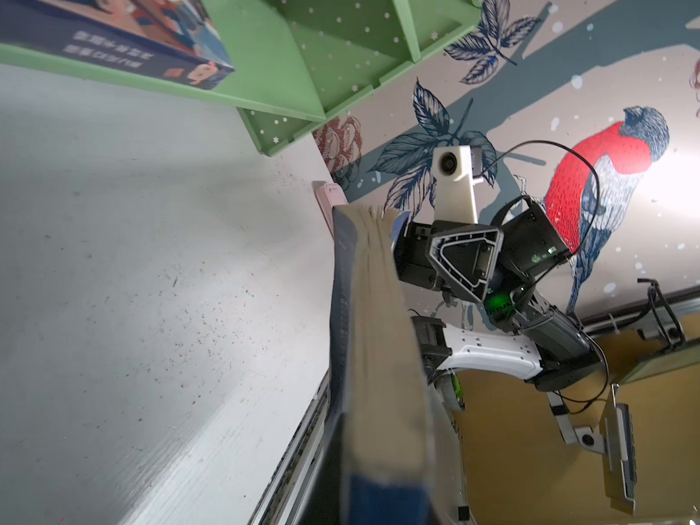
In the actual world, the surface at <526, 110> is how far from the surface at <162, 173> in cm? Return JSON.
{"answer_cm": 67.0}
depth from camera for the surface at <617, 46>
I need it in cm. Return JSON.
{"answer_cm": 52.0}
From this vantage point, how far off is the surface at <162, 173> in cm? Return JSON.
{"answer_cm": 31.6}
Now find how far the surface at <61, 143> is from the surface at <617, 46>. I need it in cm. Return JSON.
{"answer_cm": 83.5}
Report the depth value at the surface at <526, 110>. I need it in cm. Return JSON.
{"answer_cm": 60.0}
